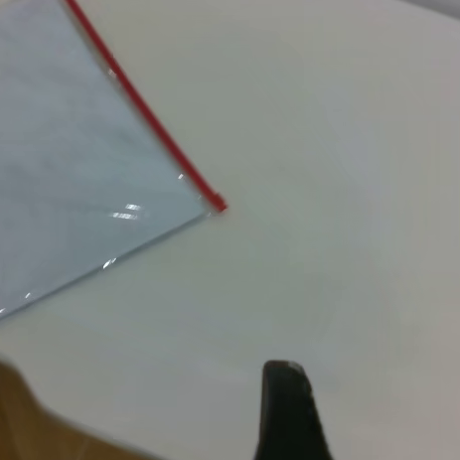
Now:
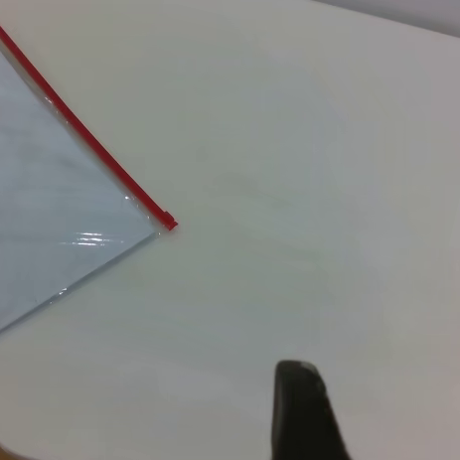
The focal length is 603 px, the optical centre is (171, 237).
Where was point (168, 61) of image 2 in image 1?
[233, 44]
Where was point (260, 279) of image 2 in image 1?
[307, 270]
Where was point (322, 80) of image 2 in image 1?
[387, 77]
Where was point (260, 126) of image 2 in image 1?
[320, 118]
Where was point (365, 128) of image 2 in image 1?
[427, 129]
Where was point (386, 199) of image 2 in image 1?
[443, 202]
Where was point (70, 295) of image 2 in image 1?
[118, 266]
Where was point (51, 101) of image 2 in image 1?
[114, 75]
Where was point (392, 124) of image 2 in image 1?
[456, 128]
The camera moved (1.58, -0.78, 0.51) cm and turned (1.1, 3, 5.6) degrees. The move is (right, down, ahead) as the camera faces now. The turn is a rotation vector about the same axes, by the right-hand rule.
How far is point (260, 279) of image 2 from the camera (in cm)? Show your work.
In image 1: (307, 270)
Lens distortion: small
With the camera's turn undone = (307, 270) rotated by (-1.1, -3, -5.6) degrees = (277, 269)
Shift in x = 277 - 260 = 17 px
Pixels from centre = 277 - 171 = 106 px
Depth = (focal length × move right - pixels from centre × move ahead) / shift = (603 × 1.58 - 106 × 0.51) / 17 = (952.74 - 54.06) / 17 = 898.68 / 17 = 52.9 cm
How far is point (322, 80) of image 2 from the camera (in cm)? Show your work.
In image 1: (387, 77)
Lens distortion: small
With the camera's turn undone = (387, 77) rotated by (-1.1, -3, -5.6) degrees = (335, 74)
Shift in x = 335 - 322 = 13 px
Pixels from centre = 335 - 171 = 164 px
Depth = (focal length × move right - pixels from centre × move ahead) / shift = (603 × 1.58 - 164 × 0.51) / 13 = (952.74 - 83.64) / 13 = 869.1 / 13 = 66.9 cm
